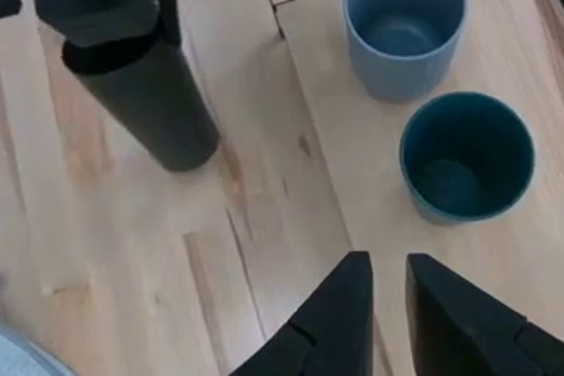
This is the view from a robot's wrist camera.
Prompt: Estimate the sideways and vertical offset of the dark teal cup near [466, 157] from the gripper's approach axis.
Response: Right 81 mm, down 78 mm.

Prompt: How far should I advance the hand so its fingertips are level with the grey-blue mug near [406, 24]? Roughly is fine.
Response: 389 mm.

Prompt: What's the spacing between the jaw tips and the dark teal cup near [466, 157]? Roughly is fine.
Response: 334 mm.

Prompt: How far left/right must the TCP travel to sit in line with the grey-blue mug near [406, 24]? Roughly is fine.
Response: Right 37 mm.

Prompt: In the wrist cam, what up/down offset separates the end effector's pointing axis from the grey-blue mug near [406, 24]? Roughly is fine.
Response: Up 16 mm.

